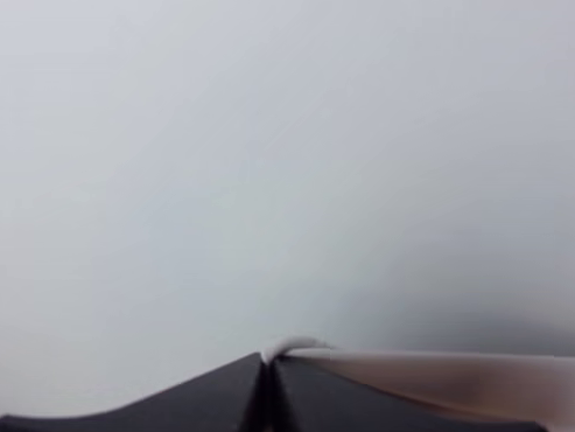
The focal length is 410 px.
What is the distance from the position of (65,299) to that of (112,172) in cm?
16.0

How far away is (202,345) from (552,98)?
0.352 meters

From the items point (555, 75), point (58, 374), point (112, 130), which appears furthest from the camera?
point (58, 374)

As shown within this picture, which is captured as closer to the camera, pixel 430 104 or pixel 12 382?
pixel 430 104

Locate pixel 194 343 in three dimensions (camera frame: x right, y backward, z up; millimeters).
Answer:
(-85, -350, -117)

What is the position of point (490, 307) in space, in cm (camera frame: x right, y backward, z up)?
(15.9, -28.0, -6.8)

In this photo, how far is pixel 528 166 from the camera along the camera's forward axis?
0.242 metres

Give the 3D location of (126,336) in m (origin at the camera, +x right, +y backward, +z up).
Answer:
(-0.158, -0.363, -0.117)

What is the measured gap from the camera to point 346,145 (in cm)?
26.5

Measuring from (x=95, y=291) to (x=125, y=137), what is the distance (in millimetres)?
158

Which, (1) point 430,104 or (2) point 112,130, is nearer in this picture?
(1) point 430,104

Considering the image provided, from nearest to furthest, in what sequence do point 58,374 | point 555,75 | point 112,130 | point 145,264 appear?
1. point 555,75
2. point 112,130
3. point 145,264
4. point 58,374

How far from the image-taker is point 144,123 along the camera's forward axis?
10.86 inches

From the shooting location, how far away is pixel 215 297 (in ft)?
1.067

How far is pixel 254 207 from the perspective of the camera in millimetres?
289

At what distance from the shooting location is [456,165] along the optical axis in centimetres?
25.4

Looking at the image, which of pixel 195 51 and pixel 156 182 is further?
pixel 156 182

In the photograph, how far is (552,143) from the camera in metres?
0.234

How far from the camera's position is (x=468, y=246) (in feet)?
0.887

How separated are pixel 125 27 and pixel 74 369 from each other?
1.231 feet

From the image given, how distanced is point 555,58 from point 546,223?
0.120 metres

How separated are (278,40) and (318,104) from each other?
51 mm

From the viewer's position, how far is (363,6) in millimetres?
234
